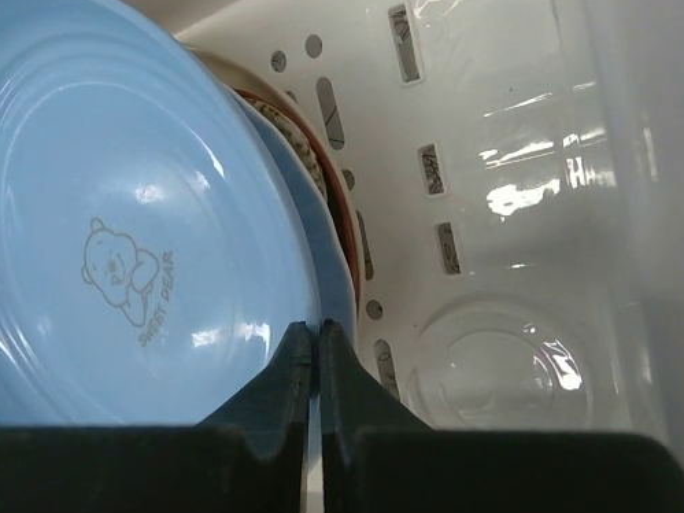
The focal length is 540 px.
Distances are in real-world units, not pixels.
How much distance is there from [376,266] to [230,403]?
5.83 inches

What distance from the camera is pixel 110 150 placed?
18.3cm

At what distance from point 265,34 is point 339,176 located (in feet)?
0.247

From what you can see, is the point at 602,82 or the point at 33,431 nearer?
the point at 33,431

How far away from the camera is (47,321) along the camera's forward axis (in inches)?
8.70

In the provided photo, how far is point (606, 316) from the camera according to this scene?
194mm

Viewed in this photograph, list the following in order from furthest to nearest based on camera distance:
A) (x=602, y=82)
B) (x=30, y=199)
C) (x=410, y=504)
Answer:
(x=30, y=199) → (x=602, y=82) → (x=410, y=504)

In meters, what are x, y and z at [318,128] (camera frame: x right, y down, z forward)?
(-0.010, -0.055, 0.233)

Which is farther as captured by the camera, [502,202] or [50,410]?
[50,410]

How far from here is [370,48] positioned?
8.47 inches

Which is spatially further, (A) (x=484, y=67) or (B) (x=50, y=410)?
(B) (x=50, y=410)

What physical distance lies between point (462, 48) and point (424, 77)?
17mm

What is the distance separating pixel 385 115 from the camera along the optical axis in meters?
0.218

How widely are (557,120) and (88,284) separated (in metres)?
0.185

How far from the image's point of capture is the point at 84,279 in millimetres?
207

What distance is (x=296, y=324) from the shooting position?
0.451 ft

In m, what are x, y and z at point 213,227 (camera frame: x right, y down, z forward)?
(-0.041, -0.009, 0.172)

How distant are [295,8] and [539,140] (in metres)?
0.114

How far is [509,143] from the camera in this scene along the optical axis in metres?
0.198

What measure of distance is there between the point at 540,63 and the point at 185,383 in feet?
0.553

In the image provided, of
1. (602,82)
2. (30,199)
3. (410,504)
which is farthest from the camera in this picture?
(30,199)

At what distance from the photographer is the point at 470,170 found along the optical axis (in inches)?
8.11

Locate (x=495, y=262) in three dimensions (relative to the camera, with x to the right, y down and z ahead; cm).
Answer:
(5.8, 0.2, 20.8)
